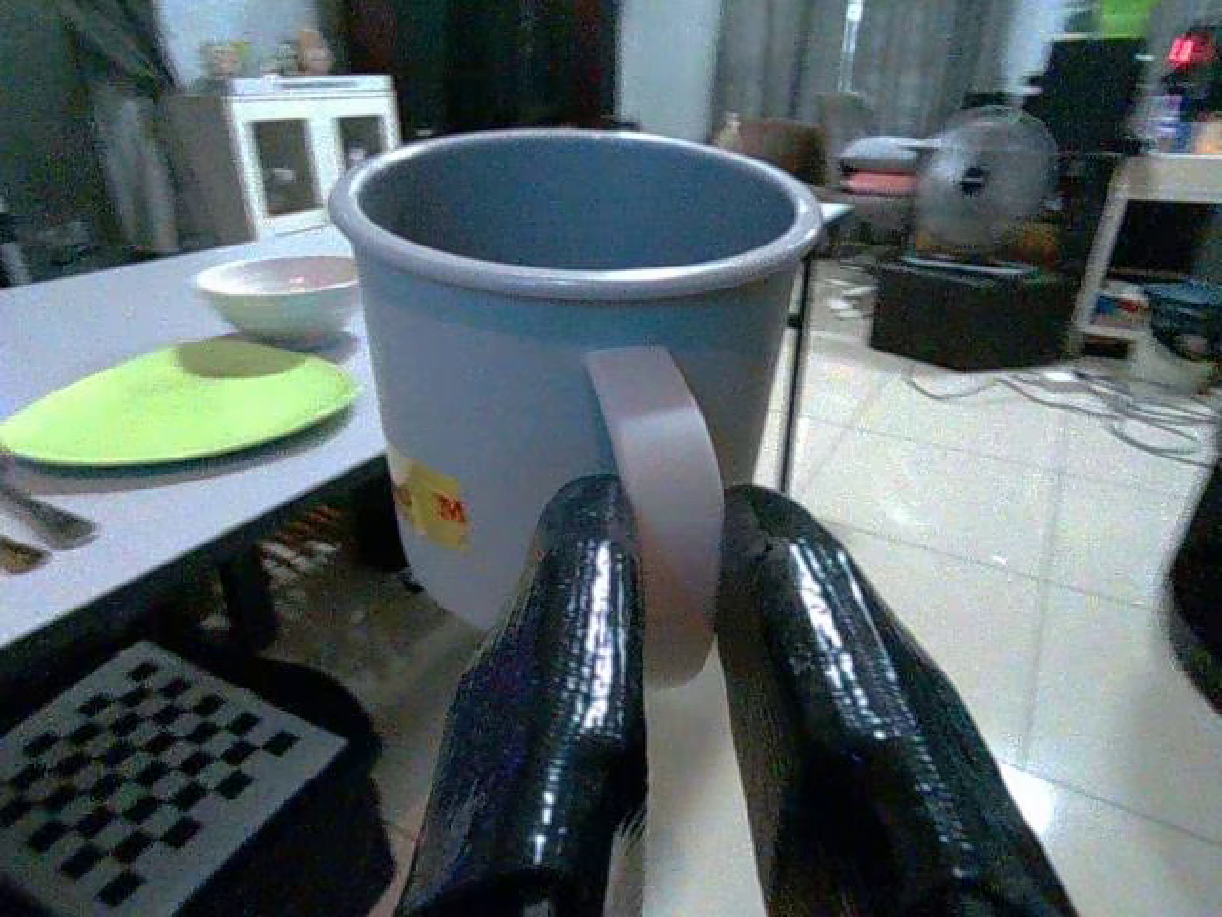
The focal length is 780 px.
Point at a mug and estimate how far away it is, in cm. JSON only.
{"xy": [573, 365], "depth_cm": 10.9}
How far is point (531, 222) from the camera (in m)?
0.17
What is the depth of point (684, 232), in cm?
16.5
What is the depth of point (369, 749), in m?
0.84
